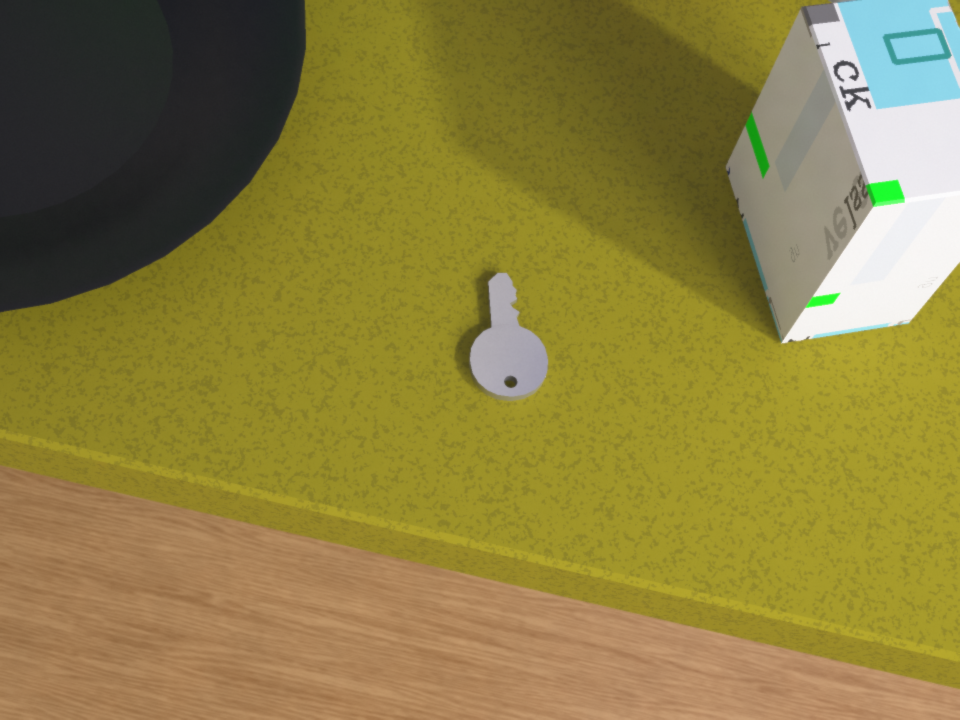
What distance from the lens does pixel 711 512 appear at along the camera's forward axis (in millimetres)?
447

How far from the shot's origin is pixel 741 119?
50.5 cm

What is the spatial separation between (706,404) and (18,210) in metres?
0.22

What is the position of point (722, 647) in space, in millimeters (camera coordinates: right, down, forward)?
(225, 267, 1409)

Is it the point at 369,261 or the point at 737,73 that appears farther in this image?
the point at 737,73

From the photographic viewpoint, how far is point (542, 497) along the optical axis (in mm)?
443

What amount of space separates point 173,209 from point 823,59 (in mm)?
191

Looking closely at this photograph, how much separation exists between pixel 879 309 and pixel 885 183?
0.07 m

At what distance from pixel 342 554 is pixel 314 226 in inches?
38.00

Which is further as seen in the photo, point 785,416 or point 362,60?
point 362,60

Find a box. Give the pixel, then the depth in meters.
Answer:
(854,166), 0.402 meters

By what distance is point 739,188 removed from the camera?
1.596 ft

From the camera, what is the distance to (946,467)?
0.46 metres

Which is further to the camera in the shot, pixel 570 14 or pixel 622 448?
pixel 570 14

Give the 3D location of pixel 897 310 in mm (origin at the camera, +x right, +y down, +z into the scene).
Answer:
(128, -15, 467)

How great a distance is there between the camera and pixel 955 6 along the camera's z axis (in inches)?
21.03

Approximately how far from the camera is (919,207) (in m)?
0.40

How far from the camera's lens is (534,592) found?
4.634 feet
